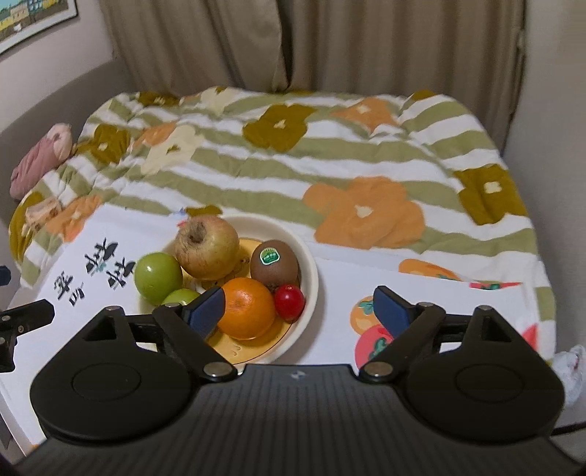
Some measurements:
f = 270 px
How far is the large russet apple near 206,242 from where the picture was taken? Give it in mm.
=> 260 mm
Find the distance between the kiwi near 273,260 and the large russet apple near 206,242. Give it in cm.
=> 7 cm
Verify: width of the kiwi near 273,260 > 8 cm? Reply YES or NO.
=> NO
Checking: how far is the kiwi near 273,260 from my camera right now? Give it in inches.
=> 10 in
